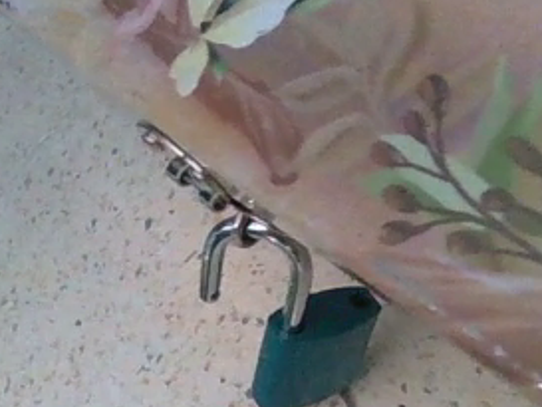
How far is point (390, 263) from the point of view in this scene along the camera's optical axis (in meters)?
0.08

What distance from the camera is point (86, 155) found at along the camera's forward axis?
28.1cm

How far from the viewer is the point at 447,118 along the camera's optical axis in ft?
0.28

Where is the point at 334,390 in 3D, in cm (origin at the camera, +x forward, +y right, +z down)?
(17.3, 1.4, 4.2)

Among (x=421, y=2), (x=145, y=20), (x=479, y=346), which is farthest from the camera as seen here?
(x=145, y=20)

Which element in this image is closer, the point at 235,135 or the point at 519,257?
the point at 519,257

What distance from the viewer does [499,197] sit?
79mm

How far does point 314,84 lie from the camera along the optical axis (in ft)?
0.33

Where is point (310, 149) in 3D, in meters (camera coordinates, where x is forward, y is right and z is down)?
(0.096, 0.005, -0.006)

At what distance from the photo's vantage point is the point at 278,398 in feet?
0.53

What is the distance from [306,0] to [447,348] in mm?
90

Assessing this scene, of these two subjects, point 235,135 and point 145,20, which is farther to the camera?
point 145,20

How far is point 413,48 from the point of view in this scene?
0.305 ft

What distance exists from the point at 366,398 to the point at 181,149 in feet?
0.29

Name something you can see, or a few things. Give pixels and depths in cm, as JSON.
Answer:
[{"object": "silver shackle", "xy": [298, 290], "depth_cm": 15.2}]

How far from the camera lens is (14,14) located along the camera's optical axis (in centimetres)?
15.9
